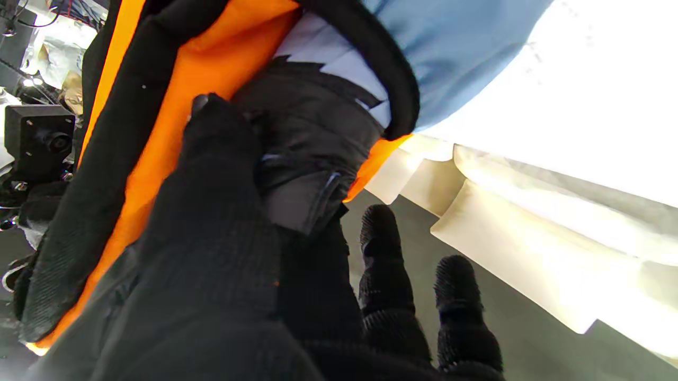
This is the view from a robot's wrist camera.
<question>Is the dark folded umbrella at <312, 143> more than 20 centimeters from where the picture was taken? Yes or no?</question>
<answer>no</answer>
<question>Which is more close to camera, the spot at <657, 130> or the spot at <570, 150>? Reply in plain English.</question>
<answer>The spot at <657, 130> sits closer.</answer>
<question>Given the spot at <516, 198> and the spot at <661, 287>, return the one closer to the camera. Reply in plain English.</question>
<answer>Closer: the spot at <661, 287></answer>
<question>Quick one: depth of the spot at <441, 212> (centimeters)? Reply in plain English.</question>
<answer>It's 65.3 centimeters away.</answer>
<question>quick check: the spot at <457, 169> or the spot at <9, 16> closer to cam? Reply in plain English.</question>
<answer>It looks like the spot at <457, 169> is nearer.</answer>
